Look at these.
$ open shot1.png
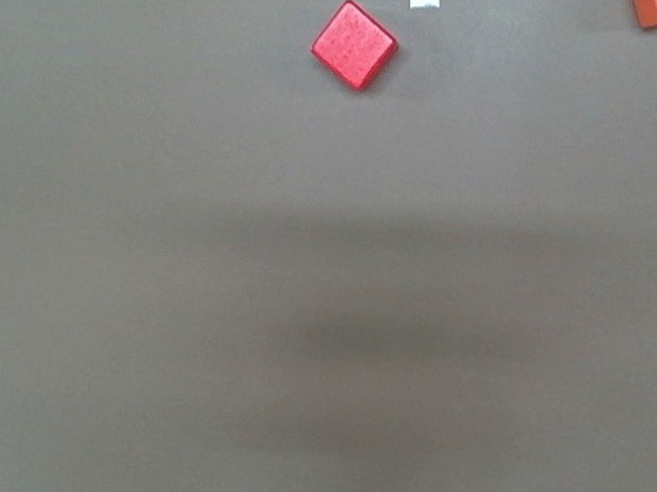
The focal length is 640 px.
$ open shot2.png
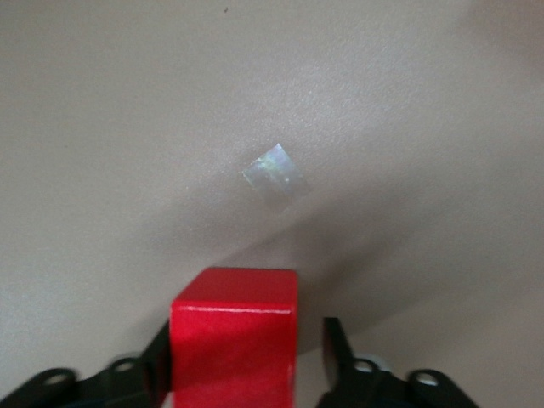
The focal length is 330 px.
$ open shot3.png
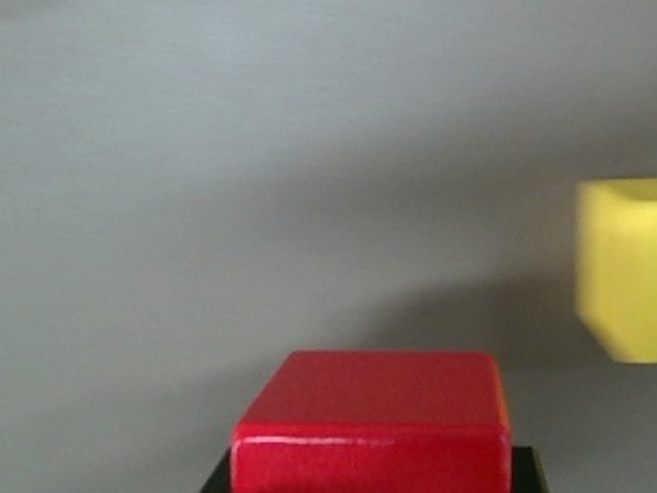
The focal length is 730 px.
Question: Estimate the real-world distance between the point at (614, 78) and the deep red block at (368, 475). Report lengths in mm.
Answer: 169 mm

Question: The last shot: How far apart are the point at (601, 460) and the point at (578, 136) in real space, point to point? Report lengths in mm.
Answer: 123 mm

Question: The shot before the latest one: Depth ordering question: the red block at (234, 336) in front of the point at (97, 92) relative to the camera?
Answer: yes

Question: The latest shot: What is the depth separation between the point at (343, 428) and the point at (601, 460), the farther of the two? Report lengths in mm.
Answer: 139 mm

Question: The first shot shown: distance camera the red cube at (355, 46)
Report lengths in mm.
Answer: 500 mm

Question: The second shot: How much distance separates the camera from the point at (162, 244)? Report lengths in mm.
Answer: 168 mm

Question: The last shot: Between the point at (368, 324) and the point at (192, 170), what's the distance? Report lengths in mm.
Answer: 80 mm

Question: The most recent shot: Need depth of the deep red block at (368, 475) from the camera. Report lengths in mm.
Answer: 128 mm

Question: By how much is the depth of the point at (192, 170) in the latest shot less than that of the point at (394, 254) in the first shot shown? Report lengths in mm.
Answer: 326 mm

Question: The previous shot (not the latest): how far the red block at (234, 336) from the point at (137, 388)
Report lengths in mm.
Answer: 38 mm

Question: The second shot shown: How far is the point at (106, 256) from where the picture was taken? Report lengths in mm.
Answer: 170 mm

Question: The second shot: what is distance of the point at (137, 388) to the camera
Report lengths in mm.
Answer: 96 mm

